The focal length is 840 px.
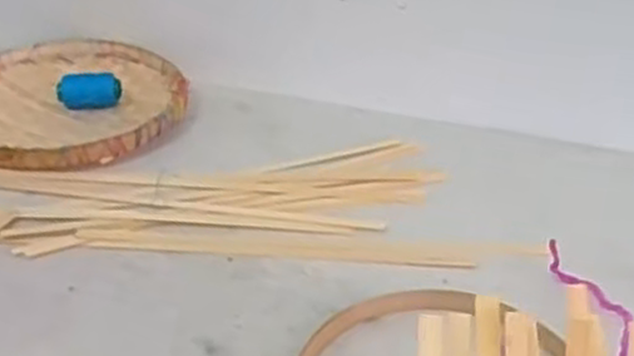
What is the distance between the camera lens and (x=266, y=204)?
65.7 centimetres

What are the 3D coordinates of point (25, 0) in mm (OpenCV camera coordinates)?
(-317, -194, 939)

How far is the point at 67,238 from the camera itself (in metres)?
0.613

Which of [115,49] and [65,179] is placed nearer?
[65,179]

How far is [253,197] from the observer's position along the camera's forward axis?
66.8 cm

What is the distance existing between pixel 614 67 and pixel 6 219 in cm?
93.4

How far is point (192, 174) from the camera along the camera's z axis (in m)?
0.692

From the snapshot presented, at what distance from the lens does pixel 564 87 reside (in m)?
1.201

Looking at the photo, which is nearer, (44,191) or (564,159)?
(44,191)

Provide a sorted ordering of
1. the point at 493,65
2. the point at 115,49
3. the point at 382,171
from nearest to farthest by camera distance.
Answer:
1. the point at 382,171
2. the point at 115,49
3. the point at 493,65

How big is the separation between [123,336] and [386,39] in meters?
0.703

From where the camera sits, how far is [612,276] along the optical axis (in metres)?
0.604

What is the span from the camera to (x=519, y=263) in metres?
0.605

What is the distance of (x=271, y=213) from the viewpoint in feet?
2.125

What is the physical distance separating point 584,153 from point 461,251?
254 millimetres

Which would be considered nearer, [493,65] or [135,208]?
[135,208]

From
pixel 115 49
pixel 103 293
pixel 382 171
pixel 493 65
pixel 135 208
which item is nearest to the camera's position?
pixel 103 293

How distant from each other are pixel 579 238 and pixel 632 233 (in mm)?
48

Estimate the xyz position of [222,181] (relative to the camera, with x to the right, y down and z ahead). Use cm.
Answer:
(-7.6, 0.2, 68.6)

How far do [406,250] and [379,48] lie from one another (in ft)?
1.864

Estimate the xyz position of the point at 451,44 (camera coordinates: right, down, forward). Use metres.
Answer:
(0.188, -0.186, 1.157)

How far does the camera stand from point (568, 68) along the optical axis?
1.194 meters

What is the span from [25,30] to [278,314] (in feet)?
1.808
